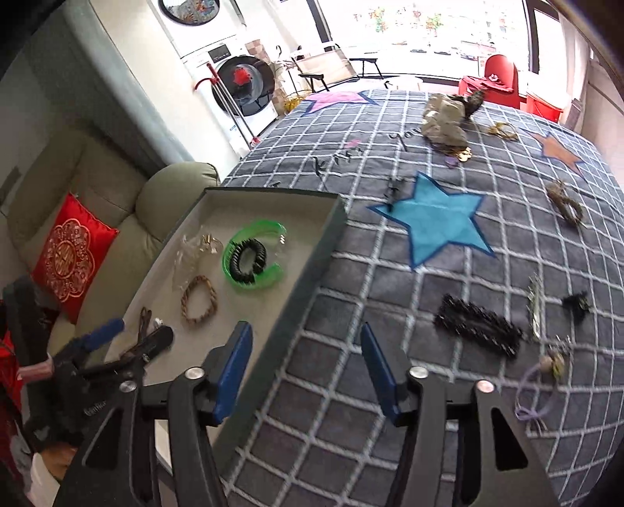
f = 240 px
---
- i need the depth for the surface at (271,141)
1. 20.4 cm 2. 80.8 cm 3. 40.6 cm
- 3. 40.6 cm
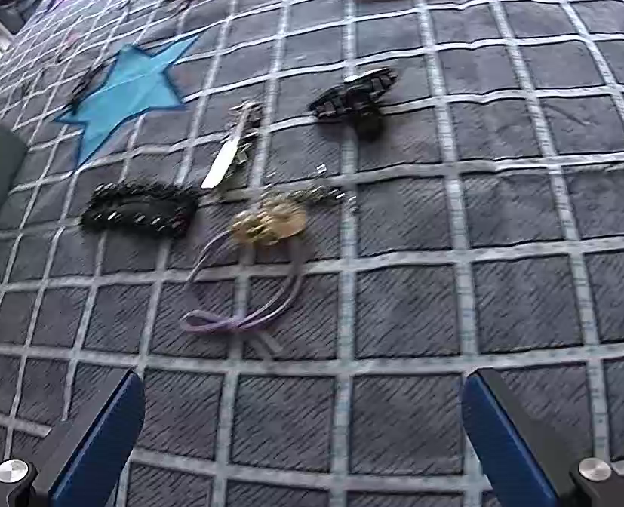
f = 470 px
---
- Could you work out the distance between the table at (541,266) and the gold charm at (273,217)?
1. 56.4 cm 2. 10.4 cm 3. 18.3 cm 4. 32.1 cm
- 2. 10.4 cm
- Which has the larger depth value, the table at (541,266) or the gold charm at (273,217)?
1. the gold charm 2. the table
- 1. the gold charm
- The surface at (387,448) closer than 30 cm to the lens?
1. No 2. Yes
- 2. Yes
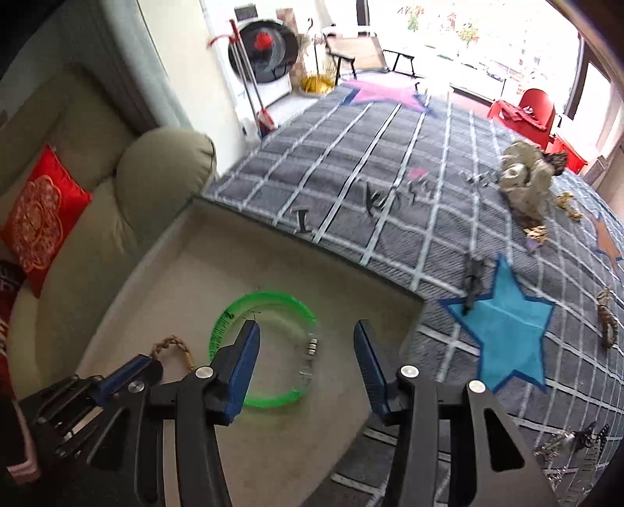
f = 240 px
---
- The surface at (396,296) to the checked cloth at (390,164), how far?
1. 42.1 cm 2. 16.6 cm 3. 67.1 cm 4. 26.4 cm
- 2. 16.6 cm
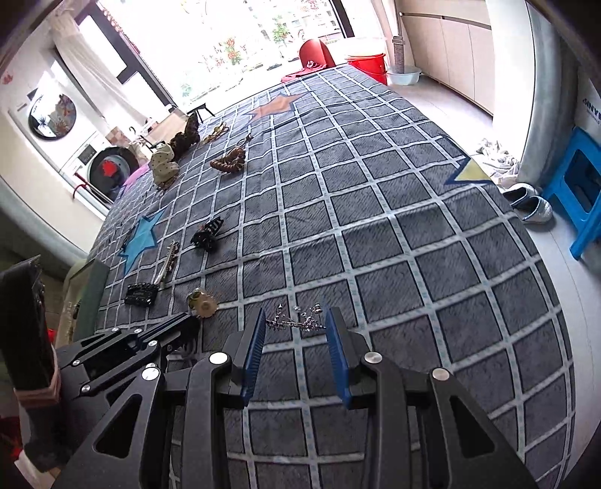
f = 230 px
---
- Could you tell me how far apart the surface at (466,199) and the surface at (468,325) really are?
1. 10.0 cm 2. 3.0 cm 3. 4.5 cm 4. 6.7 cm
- 1. 10.0 cm
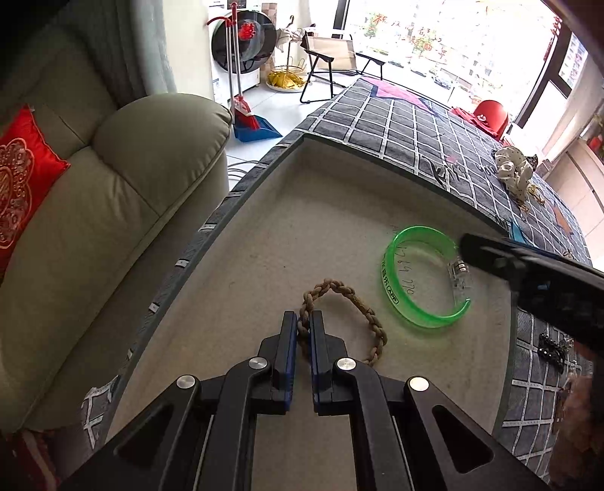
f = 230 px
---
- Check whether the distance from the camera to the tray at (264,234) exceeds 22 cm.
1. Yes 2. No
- 2. No
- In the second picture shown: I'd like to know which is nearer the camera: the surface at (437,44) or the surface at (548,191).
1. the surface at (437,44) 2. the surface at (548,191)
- 2. the surface at (548,191)
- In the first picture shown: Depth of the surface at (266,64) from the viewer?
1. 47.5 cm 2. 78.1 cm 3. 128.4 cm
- 3. 128.4 cm
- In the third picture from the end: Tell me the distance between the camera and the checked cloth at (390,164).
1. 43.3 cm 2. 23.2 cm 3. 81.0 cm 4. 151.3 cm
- 2. 23.2 cm
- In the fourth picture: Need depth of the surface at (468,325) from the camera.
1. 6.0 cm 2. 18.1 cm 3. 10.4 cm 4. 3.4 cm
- 3. 10.4 cm
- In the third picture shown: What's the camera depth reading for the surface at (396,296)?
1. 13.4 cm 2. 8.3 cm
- 1. 13.4 cm
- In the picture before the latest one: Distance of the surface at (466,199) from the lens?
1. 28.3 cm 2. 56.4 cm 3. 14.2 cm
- 3. 14.2 cm
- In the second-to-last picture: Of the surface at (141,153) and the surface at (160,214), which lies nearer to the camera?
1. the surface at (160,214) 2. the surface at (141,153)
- 1. the surface at (160,214)
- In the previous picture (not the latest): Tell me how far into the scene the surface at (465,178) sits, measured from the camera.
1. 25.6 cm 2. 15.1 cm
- 2. 15.1 cm
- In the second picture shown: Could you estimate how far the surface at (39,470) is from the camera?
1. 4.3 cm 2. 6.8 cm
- 2. 6.8 cm
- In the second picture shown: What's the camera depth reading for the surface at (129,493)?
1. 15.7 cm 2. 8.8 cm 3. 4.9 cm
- 1. 15.7 cm
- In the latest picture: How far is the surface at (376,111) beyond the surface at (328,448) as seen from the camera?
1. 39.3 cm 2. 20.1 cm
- 2. 20.1 cm
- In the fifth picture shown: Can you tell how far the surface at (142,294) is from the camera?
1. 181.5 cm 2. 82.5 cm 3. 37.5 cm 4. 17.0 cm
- 3. 37.5 cm
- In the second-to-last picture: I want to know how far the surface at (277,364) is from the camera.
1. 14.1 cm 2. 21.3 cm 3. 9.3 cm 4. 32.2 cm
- 1. 14.1 cm
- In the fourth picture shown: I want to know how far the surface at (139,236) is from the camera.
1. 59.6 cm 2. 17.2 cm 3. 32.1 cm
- 3. 32.1 cm
